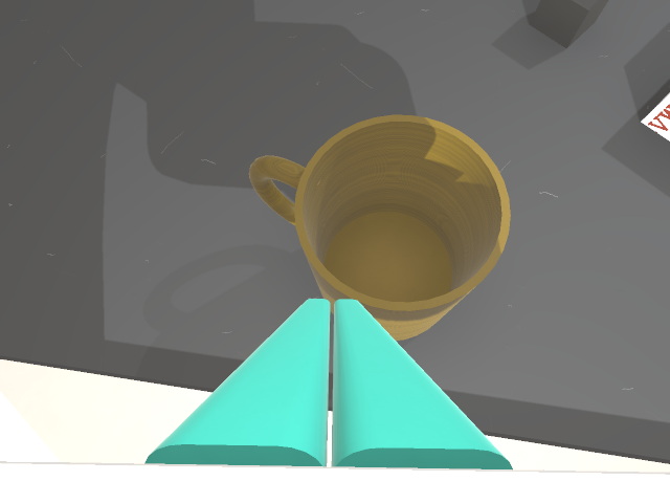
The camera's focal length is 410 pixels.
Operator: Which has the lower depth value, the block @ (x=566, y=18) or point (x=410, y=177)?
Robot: It's point (x=410, y=177).
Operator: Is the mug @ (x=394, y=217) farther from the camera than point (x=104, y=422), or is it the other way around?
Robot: Point (x=104, y=422), I'd say.
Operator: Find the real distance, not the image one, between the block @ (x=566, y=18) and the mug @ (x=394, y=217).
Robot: 171 mm
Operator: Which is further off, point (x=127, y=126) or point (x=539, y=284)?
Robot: It would be point (x=127, y=126).
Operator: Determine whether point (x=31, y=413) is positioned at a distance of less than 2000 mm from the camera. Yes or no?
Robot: yes
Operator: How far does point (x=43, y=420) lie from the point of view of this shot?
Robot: Around 905 mm.
